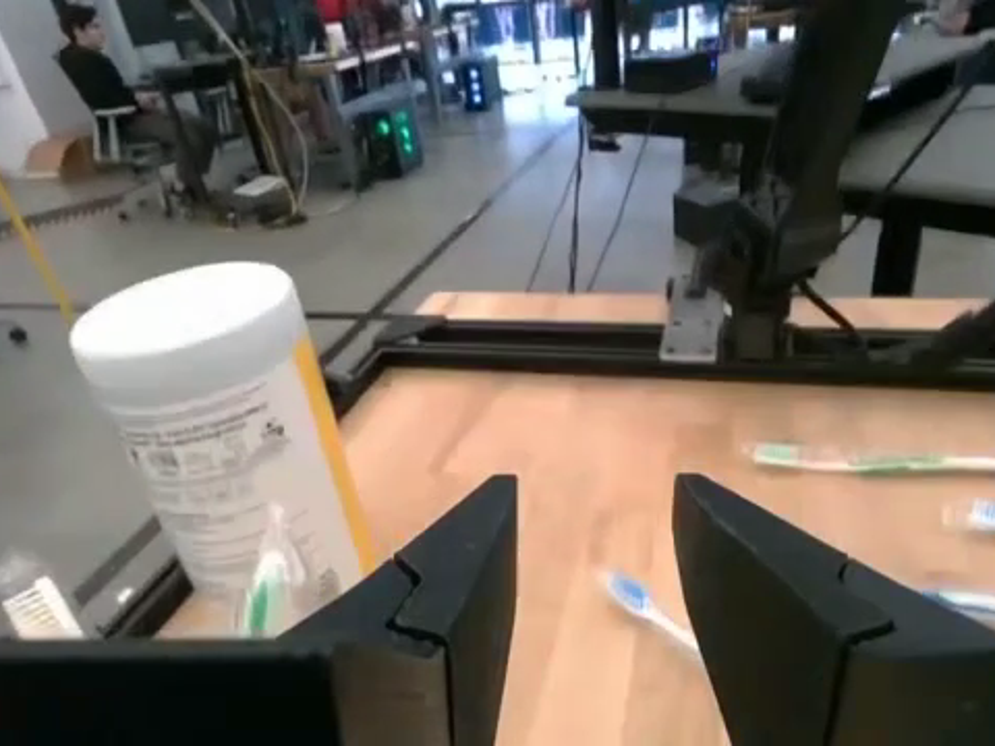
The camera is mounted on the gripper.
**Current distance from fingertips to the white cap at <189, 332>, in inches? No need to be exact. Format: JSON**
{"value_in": 10}

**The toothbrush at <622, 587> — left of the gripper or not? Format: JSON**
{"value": false}

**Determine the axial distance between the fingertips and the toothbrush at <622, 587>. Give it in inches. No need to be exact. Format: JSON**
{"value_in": 10}

